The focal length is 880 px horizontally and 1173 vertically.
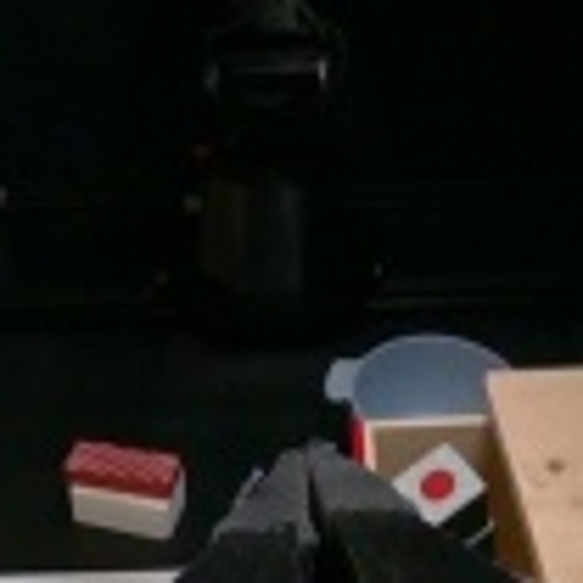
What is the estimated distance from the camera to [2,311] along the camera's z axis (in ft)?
2.491

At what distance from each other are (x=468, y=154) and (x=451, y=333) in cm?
26.3

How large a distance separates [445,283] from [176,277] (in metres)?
0.246

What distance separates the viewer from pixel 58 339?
751mm

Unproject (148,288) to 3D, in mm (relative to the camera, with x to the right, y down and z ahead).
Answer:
(-131, -1, 805)

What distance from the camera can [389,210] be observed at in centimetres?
93.9

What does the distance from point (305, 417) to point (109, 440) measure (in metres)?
0.149

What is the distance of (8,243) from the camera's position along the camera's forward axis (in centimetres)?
88.2

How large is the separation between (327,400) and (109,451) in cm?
18.7

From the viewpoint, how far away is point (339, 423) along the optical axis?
669 mm

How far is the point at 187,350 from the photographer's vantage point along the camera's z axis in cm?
74.1

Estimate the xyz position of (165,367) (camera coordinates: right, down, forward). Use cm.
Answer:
(-10.4, 4.8, 72.1)

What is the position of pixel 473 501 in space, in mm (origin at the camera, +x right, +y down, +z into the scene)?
(101, 88, 483)

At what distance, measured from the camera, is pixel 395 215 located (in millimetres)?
932

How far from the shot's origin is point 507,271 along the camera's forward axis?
0.845 metres

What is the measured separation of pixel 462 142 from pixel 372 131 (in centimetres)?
10.0

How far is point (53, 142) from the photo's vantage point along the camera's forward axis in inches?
37.46
